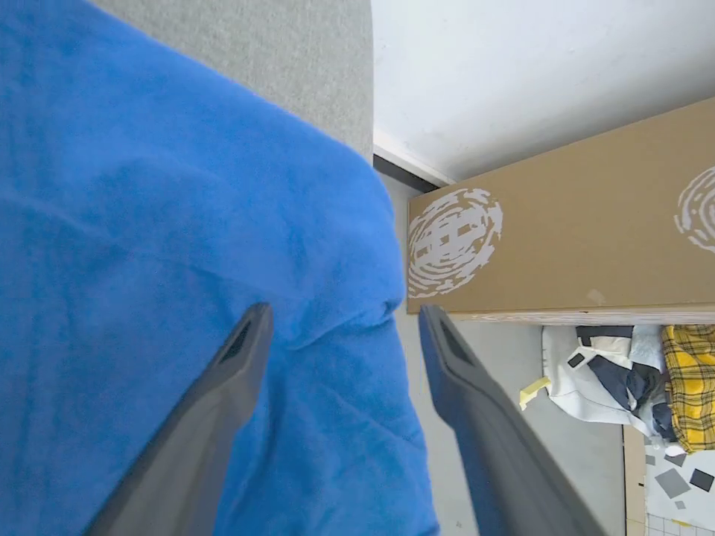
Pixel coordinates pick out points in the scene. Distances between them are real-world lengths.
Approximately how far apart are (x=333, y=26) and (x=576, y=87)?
1.392ft

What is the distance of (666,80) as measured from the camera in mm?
479

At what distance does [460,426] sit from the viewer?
3.01 inches

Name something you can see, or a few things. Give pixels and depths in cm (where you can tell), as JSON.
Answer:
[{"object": "garment", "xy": [95, 223]}, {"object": "cardboard box", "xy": [602, 246], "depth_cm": 48.2}]

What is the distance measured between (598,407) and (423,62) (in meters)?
0.91

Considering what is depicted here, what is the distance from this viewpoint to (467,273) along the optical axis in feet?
2.12

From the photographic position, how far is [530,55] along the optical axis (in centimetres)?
45.4

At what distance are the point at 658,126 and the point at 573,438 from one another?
3.086 feet

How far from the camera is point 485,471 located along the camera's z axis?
0.211 feet

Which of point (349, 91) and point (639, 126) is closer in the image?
point (349, 91)

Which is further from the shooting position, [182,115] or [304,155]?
[304,155]

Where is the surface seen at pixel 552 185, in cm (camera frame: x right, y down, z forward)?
(29.1, -12.3, 55.5)

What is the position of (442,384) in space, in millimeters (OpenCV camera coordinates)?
(20, 28, 84)

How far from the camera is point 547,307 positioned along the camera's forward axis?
0.52 m

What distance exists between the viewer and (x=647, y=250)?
44.2 cm

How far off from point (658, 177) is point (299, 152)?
0.49 metres

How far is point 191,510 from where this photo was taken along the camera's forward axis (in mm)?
57

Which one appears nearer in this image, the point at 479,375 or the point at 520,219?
the point at 479,375
